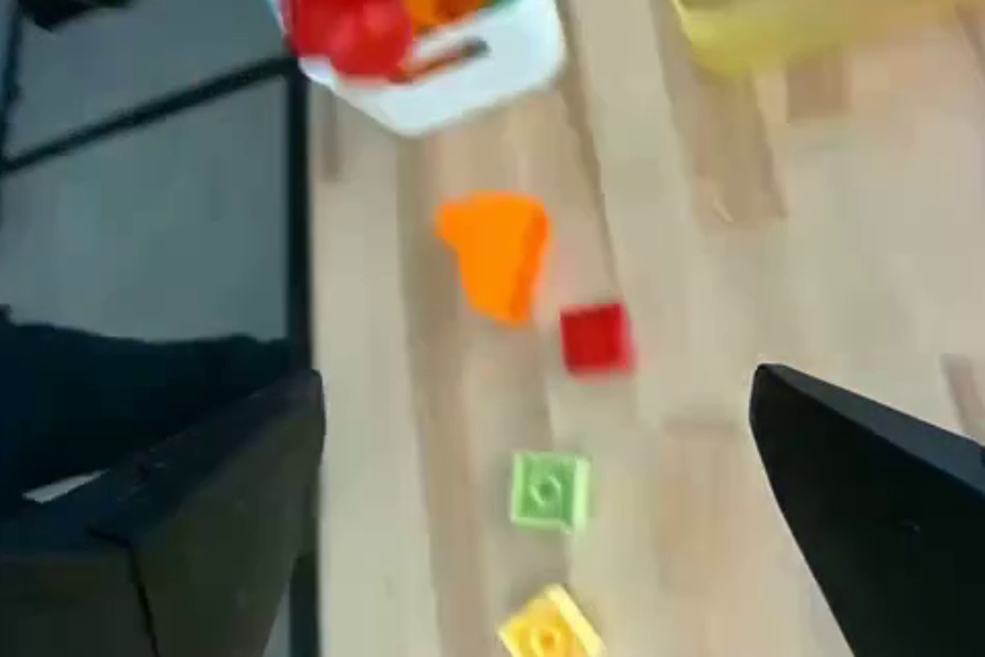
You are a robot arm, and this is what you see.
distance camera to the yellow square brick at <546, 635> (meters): 0.295
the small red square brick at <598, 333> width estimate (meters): 0.031
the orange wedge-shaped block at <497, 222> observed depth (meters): 0.346
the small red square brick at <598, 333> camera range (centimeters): 32.4
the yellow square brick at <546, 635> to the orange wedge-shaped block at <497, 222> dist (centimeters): 19.6
